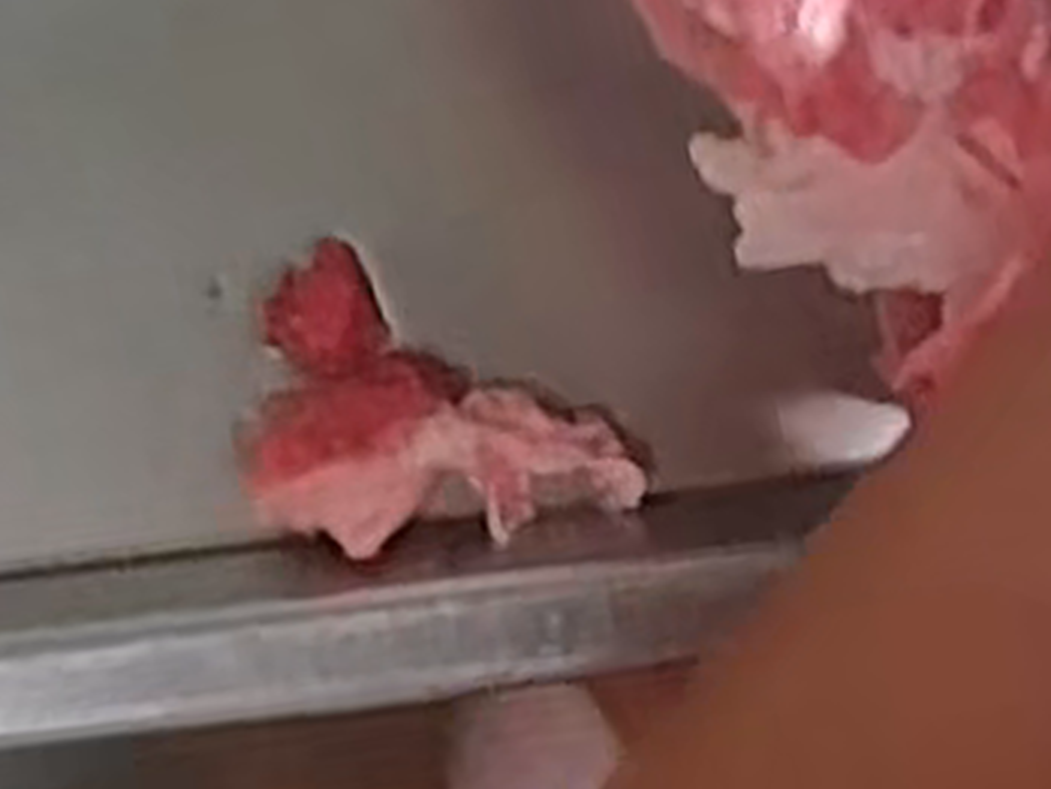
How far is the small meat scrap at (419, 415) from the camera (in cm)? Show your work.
Edge pixels: (275, 277), (629, 513)
Actual span ≈ 10.3 cm
Span in pixels = √((629 - 275)² + (513 - 277)²) = 425 px
Focal length ≈ 2180 px
Distance = focal length · actual span / span in pixels = 2180 · 10.3 / 425 = 52.8 cm
